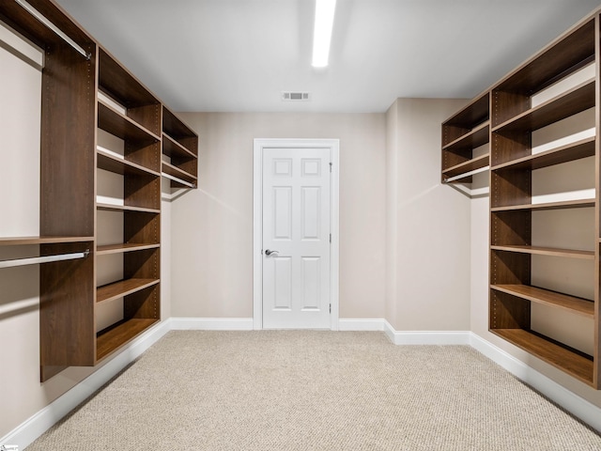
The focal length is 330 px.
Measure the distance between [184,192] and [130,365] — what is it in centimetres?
194

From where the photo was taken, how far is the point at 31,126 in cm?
185

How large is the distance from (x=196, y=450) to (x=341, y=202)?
280 cm

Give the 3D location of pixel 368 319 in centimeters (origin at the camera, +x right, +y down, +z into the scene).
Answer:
(81, 112, 390)

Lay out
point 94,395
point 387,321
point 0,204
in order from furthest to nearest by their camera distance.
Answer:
point 387,321
point 94,395
point 0,204

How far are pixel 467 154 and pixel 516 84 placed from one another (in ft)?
3.80

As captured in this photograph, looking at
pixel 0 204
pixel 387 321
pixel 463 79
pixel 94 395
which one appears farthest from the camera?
pixel 387 321

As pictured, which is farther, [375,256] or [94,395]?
[375,256]

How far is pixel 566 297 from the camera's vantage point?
219 cm

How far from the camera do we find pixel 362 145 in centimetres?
392

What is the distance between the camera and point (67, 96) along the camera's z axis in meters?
1.90

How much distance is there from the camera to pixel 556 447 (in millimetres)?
1851

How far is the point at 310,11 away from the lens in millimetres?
2053

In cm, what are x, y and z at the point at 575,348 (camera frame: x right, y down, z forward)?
(186, 83, 222)

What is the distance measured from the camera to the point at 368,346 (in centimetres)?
340

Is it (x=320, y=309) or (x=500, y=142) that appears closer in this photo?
(x=500, y=142)

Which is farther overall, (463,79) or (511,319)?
(463,79)

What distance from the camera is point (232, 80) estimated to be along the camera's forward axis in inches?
120

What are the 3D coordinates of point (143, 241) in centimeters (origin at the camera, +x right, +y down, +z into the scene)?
(-135, 14, 283)

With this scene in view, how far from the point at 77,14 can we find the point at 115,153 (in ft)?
3.14

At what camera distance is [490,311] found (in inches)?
101

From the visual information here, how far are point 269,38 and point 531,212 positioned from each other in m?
2.38

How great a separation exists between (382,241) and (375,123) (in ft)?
4.60
